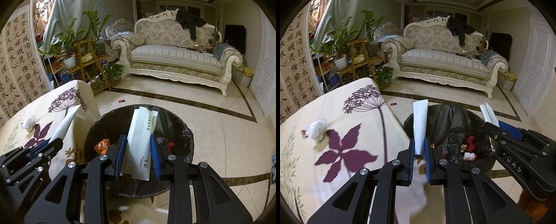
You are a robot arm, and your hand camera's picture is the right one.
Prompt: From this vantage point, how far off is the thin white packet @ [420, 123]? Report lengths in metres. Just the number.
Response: 0.132

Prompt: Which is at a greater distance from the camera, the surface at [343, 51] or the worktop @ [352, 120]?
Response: surface at [343, 51]

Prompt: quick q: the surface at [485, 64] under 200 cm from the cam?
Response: yep

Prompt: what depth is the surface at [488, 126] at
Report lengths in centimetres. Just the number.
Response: 12.9

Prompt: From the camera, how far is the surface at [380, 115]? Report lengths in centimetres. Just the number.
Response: 20.1

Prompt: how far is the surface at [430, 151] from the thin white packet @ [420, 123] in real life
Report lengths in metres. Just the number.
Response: 0.046

